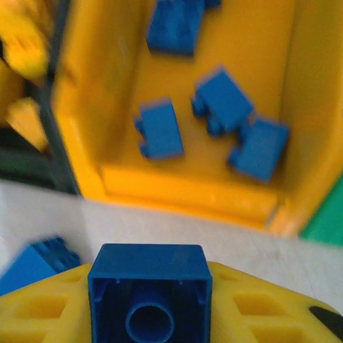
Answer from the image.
Say whether the arm needs to shift left or right to align with the yellow-orange bin located at (184, 191). Reply in plain English.
=> To center on the yellow-orange bin located at (184, 191), the arm must translate right.
Along the direction of approach, how far does the yellow-orange bin located at (184, 191) lie ahead of the tips, in meters? Reply in plain English.
=> Counting only the direction the gripper points, the yellow-orange bin located at (184, 191) is ahead of the jaw tips by 0.058 metres.
Tell me the distance from the viewpoint to the single blue brick located at (150, 289). Report lengths in meters. Reply in plain English.
=> From the viewpoint of this photo, the single blue brick located at (150, 289) is 0.075 metres away.
